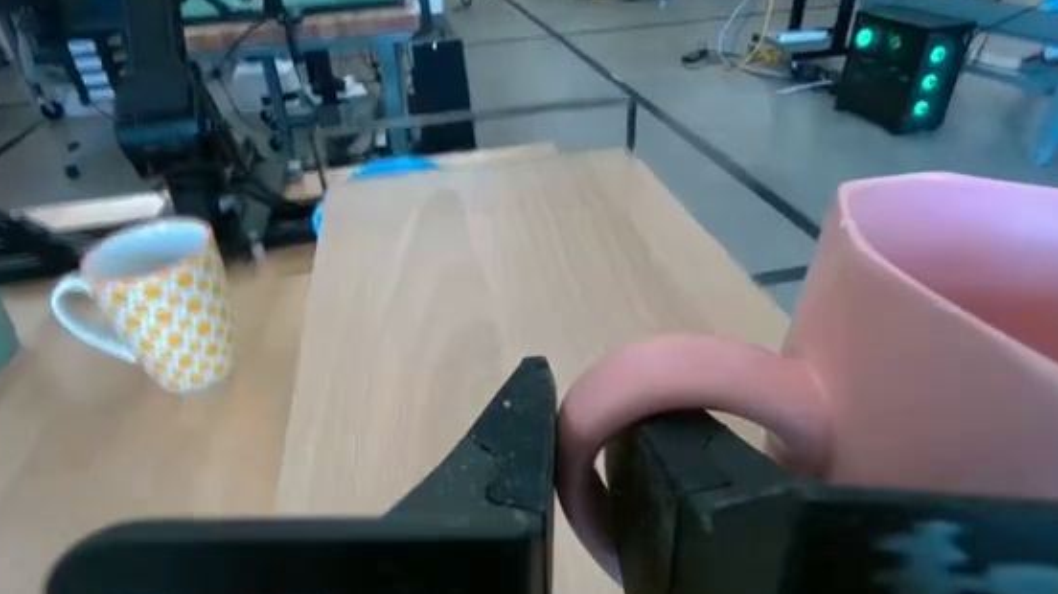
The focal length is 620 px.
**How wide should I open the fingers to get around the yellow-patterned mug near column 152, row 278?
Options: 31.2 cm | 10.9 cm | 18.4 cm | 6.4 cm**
10.9 cm

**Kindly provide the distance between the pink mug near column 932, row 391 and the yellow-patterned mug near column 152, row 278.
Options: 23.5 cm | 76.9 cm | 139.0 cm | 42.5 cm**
42.5 cm

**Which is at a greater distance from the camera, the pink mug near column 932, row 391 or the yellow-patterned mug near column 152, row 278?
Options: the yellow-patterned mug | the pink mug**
the yellow-patterned mug

